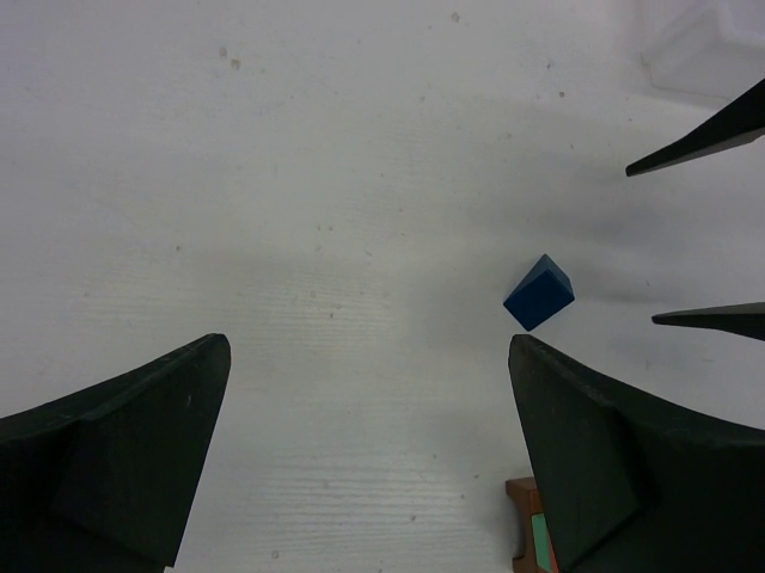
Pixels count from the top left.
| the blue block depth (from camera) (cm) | 33 |
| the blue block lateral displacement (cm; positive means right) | +12 |
